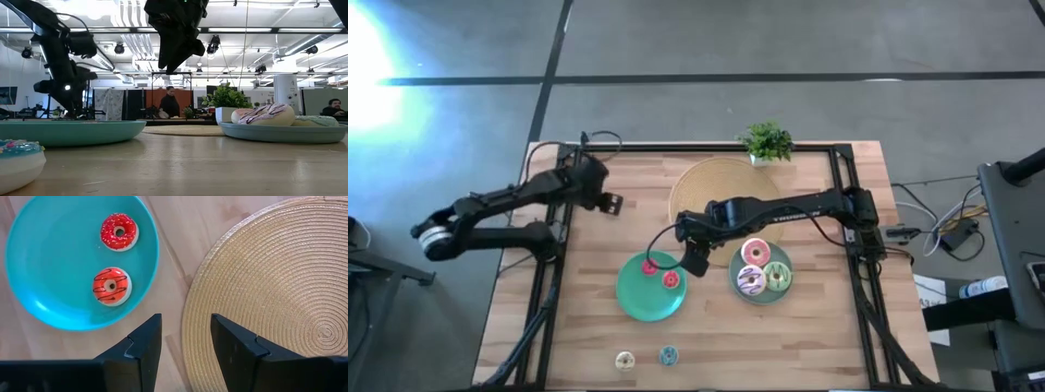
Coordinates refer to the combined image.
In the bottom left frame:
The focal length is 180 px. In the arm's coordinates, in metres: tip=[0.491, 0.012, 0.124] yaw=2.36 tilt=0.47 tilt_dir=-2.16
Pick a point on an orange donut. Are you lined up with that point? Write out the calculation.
Orange donut: pixel (112, 285)
Going straight down, the gripper lands at: (190, 317)
Offset right in the picture ~ -0.101 m
Offset up in the picture ~ 0.041 m
Picture right, in the arm's axes = (cos(yaw), sin(yaw)) = (cos(2.36), sin(2.36)) = (-0.710, 0.704)
Picture up, in the arm's axes = (-sin(yaw), cos(yaw)) = (-0.704, -0.710)
Move = offset right * picture right + offset up * picture up = -0.101 * (-0.710, 0.704) + 0.041 * (-0.704, -0.710) = (0.043, -0.100) m
Target = tip + move = (0.491, 0.012) + (0.043, -0.100) = (0.534, -0.088) m
Distance to move = sqrt(0.043**2 + (-0.100)**2) = 0.109 m
Lined up (within 0.02 m)? 0.109 >= 0.02, so no
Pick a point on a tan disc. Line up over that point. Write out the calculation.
Tan disc: pixel (283, 282)
Going straight down, the gripper lands at: (190, 317)
Offset right in the picture ~ 0.122 m
Offset up in the picture ~ 0.044 m
Picture right, in the arm's axes = (cos(yaw), sin(yaw)) = (cos(2.36), sin(2.36)) = (-0.710, 0.704)
Picture up, in the arm's axes = (-sin(yaw), cos(yaw)) = (-0.704, -0.710)
Move = offset right * picture right + offset up * picture up = 0.122 * (-0.710, 0.704) + 0.044 * (-0.704, -0.710) = (-0.118, 0.055) m
Target = tip + move = (0.491, 0.012) + (-0.118, 0.055) = (0.373, 0.067) m
Distance to move = sqrt((-0.118)**2 + 0.055**2) = 0.130 m
Lined up already (within 0.02 m)? 0.130 >= 0.02, so no
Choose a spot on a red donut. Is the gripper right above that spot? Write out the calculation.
Red donut: pixel (119, 232)
Going straight down, the gripper lands at: (190, 317)
Offset right in the picture ~ -0.095 m
Offset up in the picture ~ 0.113 m
Picture right, in the arm's axes = (cos(yaw), sin(yaw)) = (cos(2.36), sin(2.36)) = (-0.710, 0.704)
Picture up, in the arm's axes = (-sin(yaw), cos(yaw)) = (-0.704, -0.710)
Move = offset right * picture right + offset up * picture up = -0.095 * (-0.710, 0.704) + 0.113 * (-0.704, -0.710) = (-0.012, -0.147) m
Target = tip + move = (0.491, 0.012) + (-0.012, -0.147) = (0.479, -0.135) m
Distance to move = sqrt((-0.012)**2 + (-0.147)**2) = 0.147 m
Lined up (within 0.02 m)? 0.147 >= 0.02, so no
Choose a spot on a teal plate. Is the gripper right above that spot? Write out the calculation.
Teal plate: pixel (33, 267)
Going straight down, the gripper lands at: (190, 317)
Offset right in the picture ~ -0.215 m
Offset up in the picture ~ 0.067 m
Picture right, in the arm's axes = (cos(yaw), sin(yaw)) = (cos(2.36), sin(2.36)) = (-0.710, 0.704)
Picture up, in the arm's axes = (-sin(yaw), cos(yaw)) = (-0.704, -0.710)
Move = offset right * picture right + offset up * picture up = -0.215 * (-0.710, 0.704) + 0.067 * (-0.704, -0.710) = (0.105, -0.199) m
Target = tip + move = (0.491, 0.012) + (0.105, -0.199) = (0.596, -0.187) m
Distance to move = sqrt(0.105**2 + (-0.199)**2) = 0.225 m
Lined up (within 0.02 m)? 0.225 >= 0.02, so no
